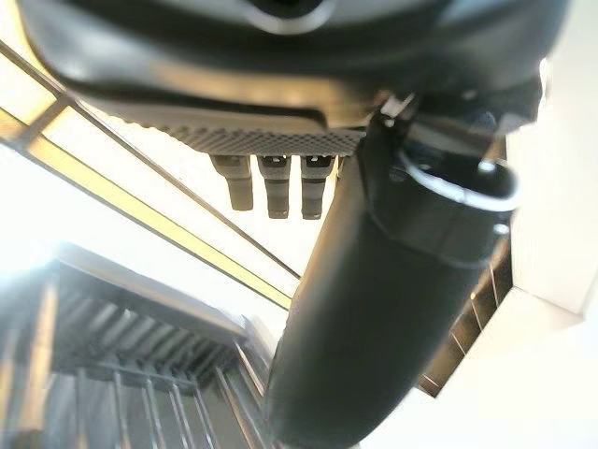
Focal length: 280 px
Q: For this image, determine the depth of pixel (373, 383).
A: Looks like 7.6 cm.
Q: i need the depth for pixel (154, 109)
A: It's 5.2 cm away.
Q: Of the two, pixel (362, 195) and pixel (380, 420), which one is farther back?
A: I think pixel (380, 420).
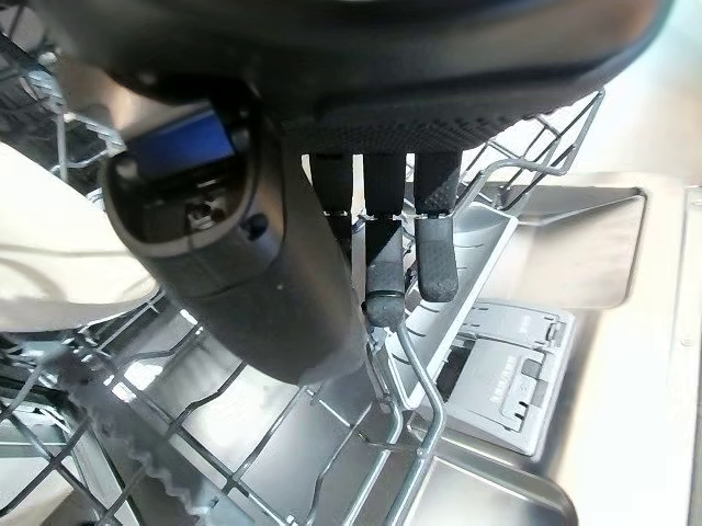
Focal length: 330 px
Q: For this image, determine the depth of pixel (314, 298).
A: Looks like 7.1 cm.
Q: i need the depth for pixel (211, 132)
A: It's 4.9 cm away.
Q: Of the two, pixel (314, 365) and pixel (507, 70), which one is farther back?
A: I think pixel (314, 365).
